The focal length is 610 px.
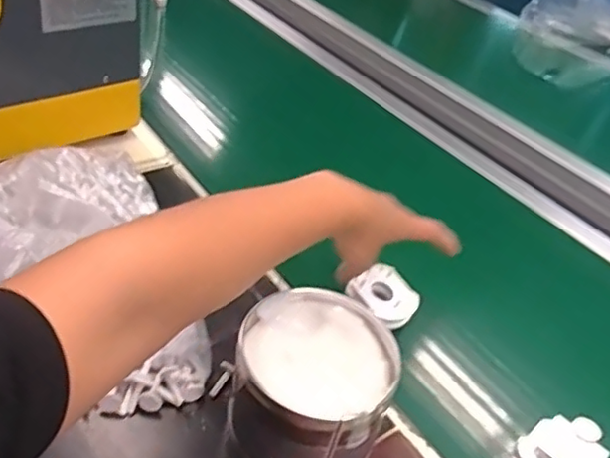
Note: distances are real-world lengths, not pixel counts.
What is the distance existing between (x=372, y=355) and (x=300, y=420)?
90 mm

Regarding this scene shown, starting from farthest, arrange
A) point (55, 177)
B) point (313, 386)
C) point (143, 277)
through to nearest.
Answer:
point (55, 177) > point (313, 386) > point (143, 277)

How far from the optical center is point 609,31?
1.449 meters

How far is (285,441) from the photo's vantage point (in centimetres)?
48.8

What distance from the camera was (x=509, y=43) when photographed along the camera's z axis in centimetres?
153.8

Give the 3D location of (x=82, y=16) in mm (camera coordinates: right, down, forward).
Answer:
(-264, -254, 684)

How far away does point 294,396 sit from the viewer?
48.1cm

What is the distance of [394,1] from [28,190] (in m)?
1.826

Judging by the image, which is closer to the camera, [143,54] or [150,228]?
[150,228]

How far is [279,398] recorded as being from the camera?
47.9cm

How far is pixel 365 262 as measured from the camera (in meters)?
0.589

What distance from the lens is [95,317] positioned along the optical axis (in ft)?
1.026

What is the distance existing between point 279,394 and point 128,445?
0.485ft

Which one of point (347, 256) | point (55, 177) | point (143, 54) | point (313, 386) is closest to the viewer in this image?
point (313, 386)

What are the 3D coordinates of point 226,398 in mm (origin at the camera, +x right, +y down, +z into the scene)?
(-75, 158, 568)

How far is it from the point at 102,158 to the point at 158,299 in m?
0.399

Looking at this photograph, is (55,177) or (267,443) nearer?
(267,443)

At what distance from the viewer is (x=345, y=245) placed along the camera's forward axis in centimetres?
54.4

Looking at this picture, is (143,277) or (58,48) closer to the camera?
(143,277)

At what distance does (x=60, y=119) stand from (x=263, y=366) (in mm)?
449

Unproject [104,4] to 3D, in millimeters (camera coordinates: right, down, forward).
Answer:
(-240, -270, 693)

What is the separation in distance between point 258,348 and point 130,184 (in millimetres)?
281

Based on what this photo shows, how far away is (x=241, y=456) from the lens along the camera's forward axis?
51.7 centimetres
